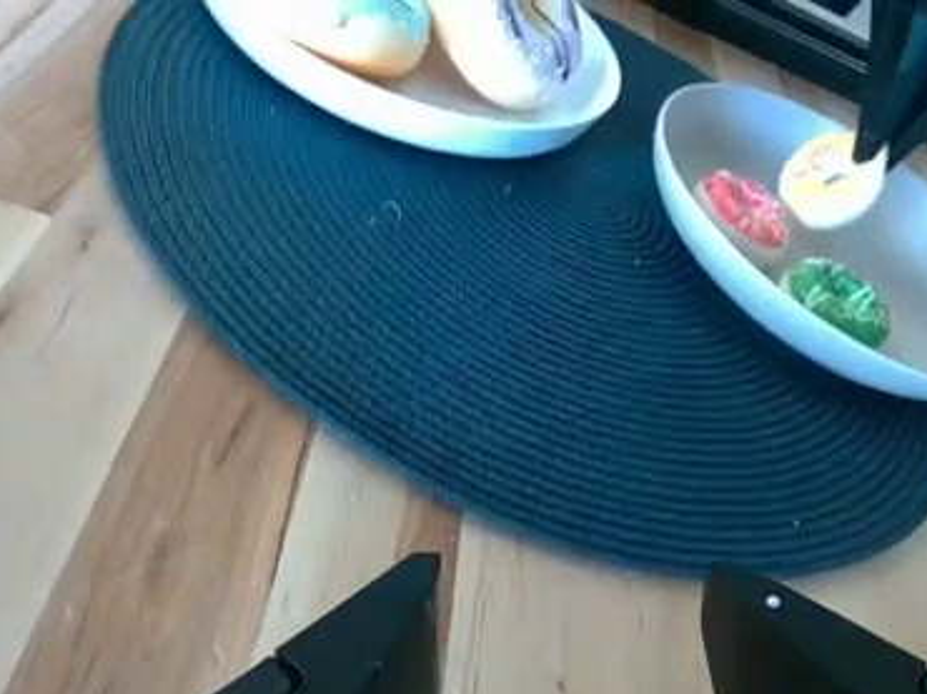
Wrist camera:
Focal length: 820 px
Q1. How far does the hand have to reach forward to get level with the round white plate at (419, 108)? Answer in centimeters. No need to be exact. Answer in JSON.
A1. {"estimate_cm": 23}

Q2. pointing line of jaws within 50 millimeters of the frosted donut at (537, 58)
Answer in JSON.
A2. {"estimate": false}

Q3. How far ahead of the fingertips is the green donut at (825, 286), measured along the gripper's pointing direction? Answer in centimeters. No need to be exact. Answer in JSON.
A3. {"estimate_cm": 24}

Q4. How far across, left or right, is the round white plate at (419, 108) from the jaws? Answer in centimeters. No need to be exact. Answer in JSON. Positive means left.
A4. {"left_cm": 5}

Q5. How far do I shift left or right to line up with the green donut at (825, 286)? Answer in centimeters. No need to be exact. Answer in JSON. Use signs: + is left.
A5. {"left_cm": -12}

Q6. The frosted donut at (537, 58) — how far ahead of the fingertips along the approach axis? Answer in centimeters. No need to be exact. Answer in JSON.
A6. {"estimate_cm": 28}

